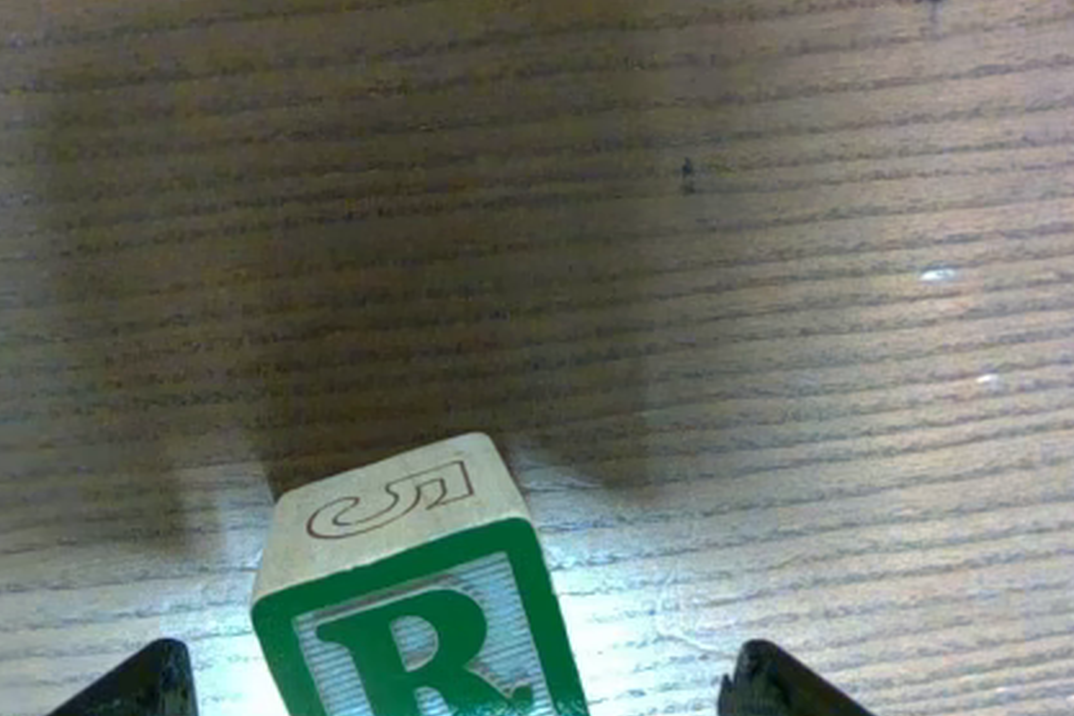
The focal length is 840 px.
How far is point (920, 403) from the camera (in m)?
0.12
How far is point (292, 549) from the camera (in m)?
0.09
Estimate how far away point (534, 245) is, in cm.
10.8
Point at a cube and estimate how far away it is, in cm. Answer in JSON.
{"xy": [410, 629], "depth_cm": 8.4}
